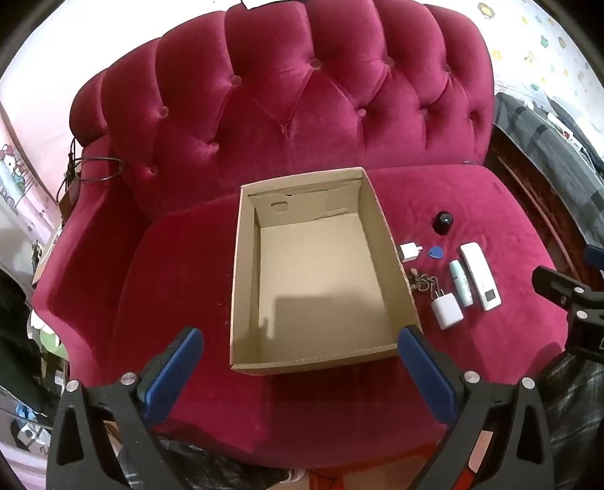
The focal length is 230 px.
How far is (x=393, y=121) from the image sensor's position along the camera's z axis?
49.0 cm

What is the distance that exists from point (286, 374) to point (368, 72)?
619 mm

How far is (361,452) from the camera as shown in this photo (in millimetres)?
227

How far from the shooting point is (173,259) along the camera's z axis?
482 mm

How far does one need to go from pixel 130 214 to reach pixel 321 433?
0.671m

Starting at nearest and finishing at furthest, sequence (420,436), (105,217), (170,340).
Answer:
(420,436) < (170,340) < (105,217)

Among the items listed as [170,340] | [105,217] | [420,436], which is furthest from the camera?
[105,217]

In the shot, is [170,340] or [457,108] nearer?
[170,340]

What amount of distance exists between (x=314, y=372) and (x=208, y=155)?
52.0 centimetres

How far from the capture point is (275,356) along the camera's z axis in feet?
1.091

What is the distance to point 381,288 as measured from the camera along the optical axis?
37.1 cm

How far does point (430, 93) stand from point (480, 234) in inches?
14.32

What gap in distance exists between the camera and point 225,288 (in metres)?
0.419

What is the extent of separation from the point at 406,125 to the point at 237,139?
0.414 m

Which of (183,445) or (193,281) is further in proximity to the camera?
(193,281)

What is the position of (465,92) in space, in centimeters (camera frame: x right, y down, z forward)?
(44.1, -42.2, 41.8)

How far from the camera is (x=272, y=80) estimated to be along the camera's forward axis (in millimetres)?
420

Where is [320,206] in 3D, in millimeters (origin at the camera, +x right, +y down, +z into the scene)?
(35, -74, 448)

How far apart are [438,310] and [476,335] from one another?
96 millimetres

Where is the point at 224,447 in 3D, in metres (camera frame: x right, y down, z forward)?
(-0.118, 0.306, 0.243)

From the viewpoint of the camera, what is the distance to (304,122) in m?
0.480

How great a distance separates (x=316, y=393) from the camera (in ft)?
0.955

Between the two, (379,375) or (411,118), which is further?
(411,118)
